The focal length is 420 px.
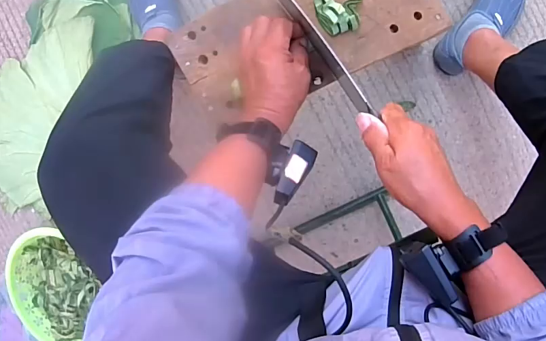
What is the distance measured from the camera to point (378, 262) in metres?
0.439

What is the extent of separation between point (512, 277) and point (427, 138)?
16.3 centimetres

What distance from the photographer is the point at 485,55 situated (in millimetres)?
591

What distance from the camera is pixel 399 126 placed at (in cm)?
41.9

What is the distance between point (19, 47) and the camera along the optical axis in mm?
811

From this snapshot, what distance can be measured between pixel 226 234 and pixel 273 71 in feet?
0.641

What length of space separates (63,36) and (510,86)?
82.7cm

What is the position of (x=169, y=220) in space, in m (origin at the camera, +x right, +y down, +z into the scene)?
(-0.085, 0.041, 0.338)

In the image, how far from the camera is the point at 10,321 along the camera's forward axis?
0.902 meters

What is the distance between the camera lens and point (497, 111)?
28.55 inches

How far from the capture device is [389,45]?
0.515 m

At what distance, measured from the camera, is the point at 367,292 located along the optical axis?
0.423 metres

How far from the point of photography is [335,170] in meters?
0.796

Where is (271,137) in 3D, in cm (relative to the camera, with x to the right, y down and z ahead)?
(-0.1, -3.5, 43.3)

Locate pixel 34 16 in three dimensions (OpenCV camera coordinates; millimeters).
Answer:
(-524, -368, 794)
